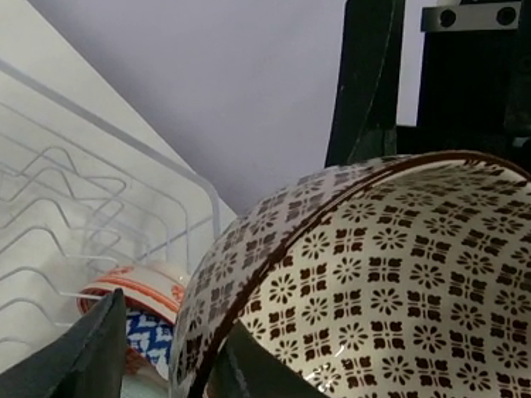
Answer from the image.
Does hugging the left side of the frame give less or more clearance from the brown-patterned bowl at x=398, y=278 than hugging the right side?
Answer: More.
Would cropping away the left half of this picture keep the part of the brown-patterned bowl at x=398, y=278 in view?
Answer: Yes.
